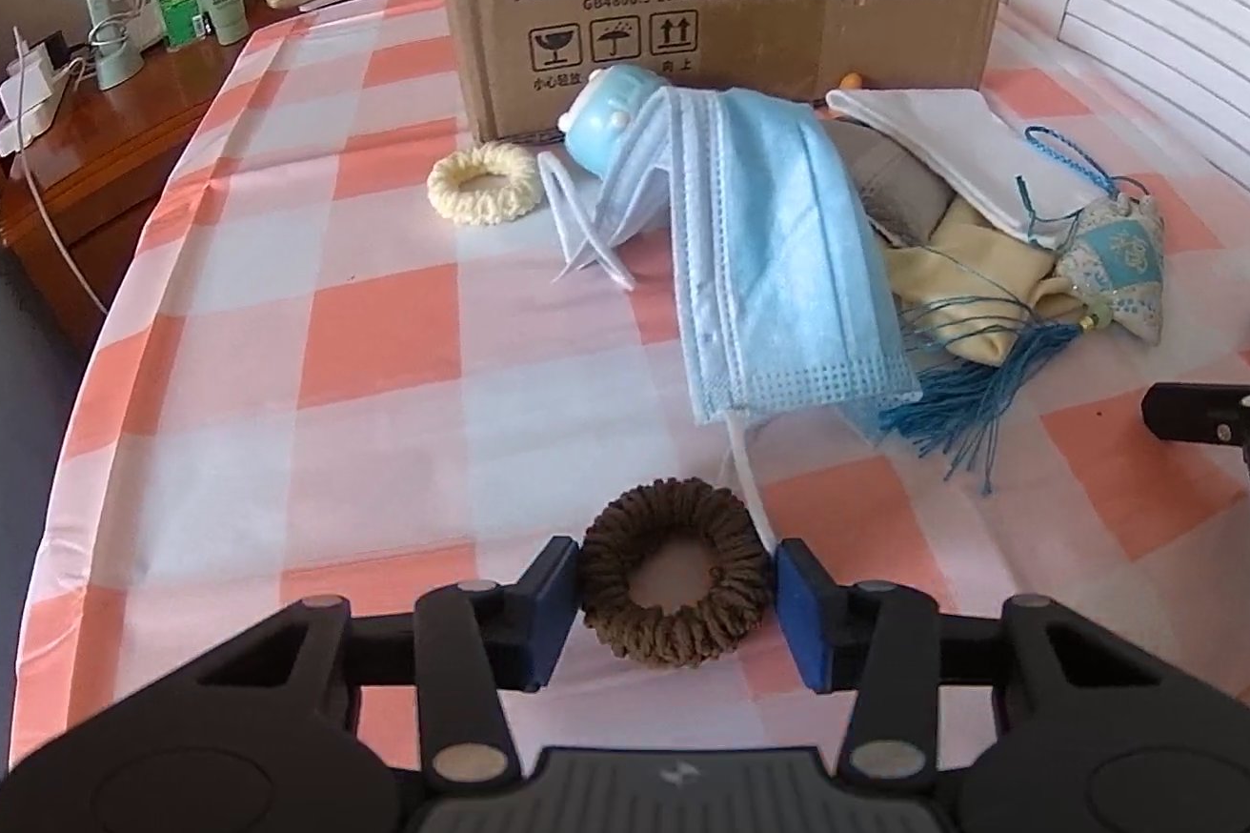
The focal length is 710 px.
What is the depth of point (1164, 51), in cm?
38.3
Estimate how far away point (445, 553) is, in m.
0.168
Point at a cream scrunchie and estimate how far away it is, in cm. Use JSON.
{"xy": [504, 160], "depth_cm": 26.1}
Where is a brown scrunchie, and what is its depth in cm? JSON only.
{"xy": [636, 521], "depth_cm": 14.9}
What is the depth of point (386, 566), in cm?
16.5
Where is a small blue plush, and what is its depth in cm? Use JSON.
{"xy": [610, 100], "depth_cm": 23.6}
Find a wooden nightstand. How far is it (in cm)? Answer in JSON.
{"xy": [107, 156], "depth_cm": 42.2}
